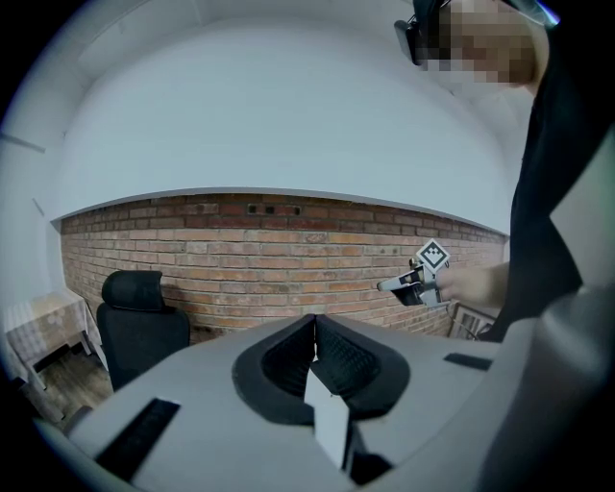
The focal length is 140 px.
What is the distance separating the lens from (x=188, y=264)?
1.815 feet

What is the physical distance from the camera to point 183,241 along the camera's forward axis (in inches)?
21.40

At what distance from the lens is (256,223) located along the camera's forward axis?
0.601 m

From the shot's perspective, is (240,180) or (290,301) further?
(290,301)

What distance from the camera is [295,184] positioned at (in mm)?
479

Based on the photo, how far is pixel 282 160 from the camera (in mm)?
466

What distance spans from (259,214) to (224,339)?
590 millimetres

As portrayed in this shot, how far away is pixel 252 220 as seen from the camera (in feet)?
1.960

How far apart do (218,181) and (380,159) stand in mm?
642

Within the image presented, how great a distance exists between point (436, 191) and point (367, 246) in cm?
49.9

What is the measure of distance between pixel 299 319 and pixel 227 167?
1.787ft

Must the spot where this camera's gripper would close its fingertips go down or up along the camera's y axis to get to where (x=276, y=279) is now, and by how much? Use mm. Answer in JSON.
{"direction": "down", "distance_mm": 99}

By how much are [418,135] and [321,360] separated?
1.019 m

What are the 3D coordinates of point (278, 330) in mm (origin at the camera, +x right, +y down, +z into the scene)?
(-19, 53, 81)

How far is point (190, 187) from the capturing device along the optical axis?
16.27 inches

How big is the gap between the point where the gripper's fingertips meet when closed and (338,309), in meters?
0.660

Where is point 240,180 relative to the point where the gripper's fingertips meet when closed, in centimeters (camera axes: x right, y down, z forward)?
(-24.2, -27.7, 33.5)

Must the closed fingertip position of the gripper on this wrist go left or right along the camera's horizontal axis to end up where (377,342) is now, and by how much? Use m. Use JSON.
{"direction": "right", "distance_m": 0.027}

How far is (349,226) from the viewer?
26.59 inches

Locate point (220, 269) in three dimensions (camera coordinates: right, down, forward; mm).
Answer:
(-395, 108, 583)

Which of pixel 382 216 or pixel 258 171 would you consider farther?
pixel 382 216

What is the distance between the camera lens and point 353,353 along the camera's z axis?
65 millimetres

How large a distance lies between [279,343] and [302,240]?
579mm

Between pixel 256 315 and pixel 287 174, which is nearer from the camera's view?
pixel 287 174

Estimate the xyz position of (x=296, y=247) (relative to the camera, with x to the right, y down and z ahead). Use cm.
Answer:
(-5.6, 1.0, 63.9)
